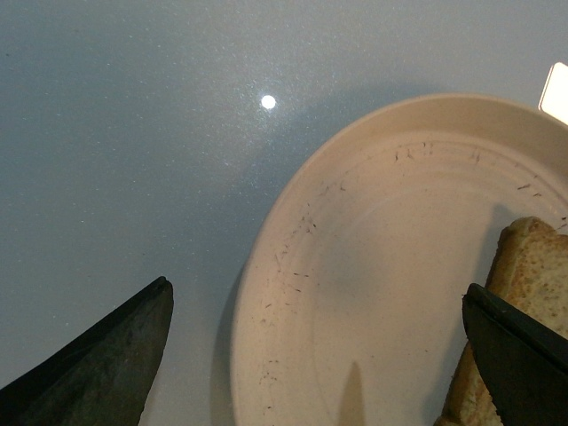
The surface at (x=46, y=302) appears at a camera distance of 14.2 centimetres.
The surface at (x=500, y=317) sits 8.5 centimetres from the camera.
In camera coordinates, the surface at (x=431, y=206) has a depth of 17.6 centimetres.
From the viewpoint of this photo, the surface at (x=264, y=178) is 16.7 centimetres away.
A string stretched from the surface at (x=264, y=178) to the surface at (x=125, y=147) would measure 6.4 centimetres.
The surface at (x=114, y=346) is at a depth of 7.2 centimetres.
